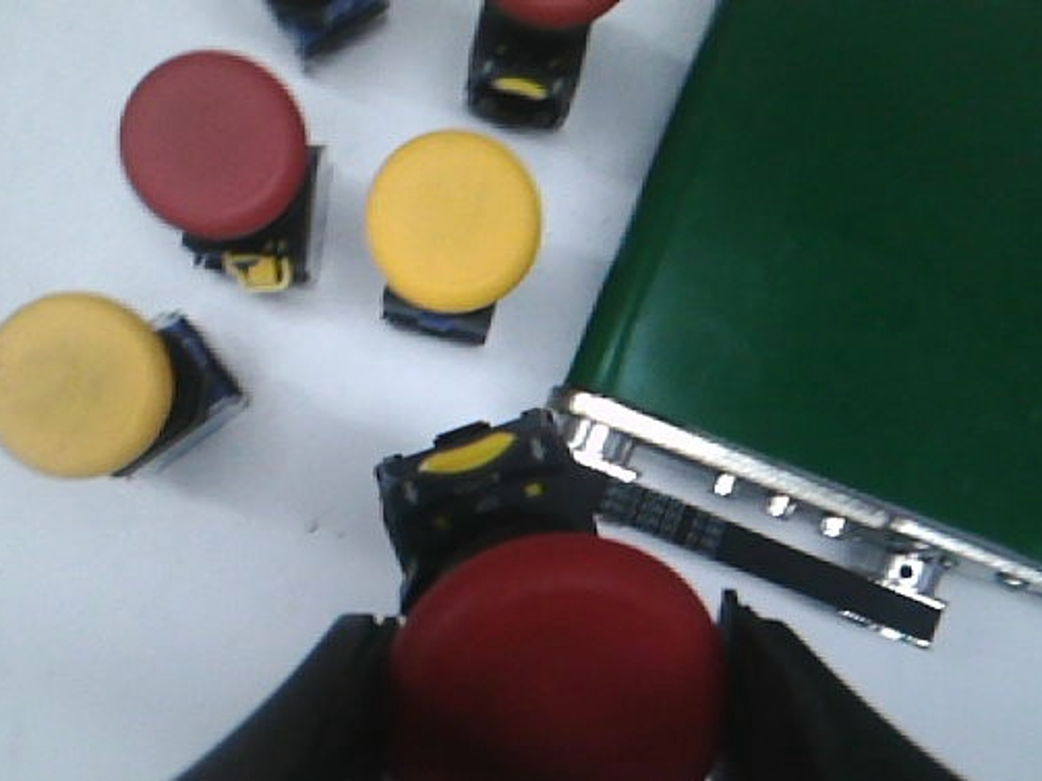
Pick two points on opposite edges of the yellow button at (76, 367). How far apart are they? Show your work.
True size ~ 3.8 cm
Edges: (76, 293), (76, 475)
Size in pixels = 475 - 293 = 182 px
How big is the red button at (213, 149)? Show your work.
True size ~ 3.8 cm
Edges: (213, 52), (213, 237)
Size in pixels = 237 - 52 = 185 px
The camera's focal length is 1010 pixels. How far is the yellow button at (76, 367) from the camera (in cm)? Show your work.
Depth = focal length * true size / size in pixels = 1010 * 3.8 / 182 = 21.1 cm
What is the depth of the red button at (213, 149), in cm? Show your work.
Depth = focal length * true size / size in pixels = 1010 * 3.8 / 185 = 20.7 cm
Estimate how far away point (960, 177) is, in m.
0.235
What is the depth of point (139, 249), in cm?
28.4
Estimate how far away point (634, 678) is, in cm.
11.1
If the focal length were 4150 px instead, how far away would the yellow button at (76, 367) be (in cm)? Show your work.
Depth = focal length * true size / size in pixels = 4150 * 3.8 / 182 = 86.6 cm
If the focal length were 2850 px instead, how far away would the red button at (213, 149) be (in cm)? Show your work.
Depth = focal length * true size / size in pixels = 2850 * 3.8 / 185 = 58.5 cm
